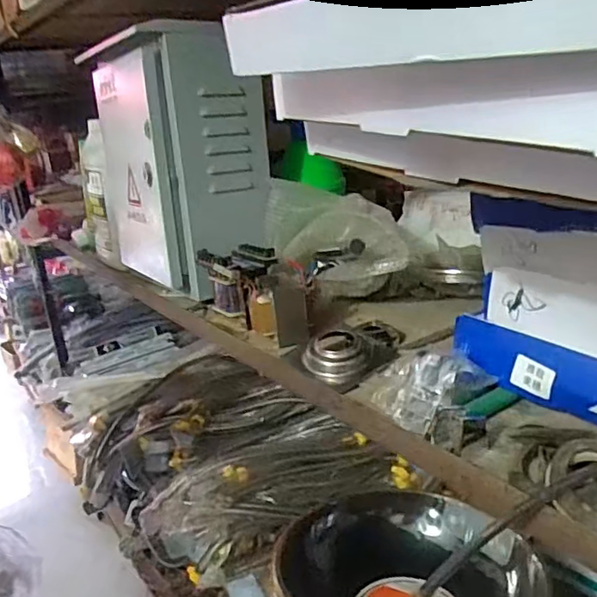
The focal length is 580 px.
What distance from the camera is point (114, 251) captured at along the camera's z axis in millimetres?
1136

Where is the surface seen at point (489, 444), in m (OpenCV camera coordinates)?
(0.163, 0.124, 0.493)

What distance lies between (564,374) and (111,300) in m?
2.38

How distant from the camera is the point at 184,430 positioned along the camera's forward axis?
1.37 m

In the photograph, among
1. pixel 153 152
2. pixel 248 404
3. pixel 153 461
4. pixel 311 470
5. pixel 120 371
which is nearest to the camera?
pixel 153 152

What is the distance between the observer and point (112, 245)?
3.747ft

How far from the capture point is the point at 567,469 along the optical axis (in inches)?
16.12

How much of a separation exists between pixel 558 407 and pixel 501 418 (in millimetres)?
50

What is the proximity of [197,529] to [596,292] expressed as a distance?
82.5 cm

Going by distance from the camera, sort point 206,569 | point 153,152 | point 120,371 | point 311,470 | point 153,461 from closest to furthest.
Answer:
point 153,152, point 206,569, point 311,470, point 153,461, point 120,371

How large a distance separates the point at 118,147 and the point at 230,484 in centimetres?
65.4

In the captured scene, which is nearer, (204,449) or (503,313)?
(503,313)

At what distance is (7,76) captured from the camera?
1772 millimetres

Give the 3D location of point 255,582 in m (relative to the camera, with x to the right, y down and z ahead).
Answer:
(-0.074, 0.496, 1.008)

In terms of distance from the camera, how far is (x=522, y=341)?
1.838 feet

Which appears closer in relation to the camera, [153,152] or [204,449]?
[153,152]

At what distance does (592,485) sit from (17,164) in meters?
1.58

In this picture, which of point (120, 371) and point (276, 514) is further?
point (120, 371)

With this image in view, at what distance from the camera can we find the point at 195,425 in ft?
4.56

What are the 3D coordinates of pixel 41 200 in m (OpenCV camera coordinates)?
(-0.729, -0.279, 1.641)

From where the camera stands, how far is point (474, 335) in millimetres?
591

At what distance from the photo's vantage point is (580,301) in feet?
1.71

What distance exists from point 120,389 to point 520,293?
1.37m
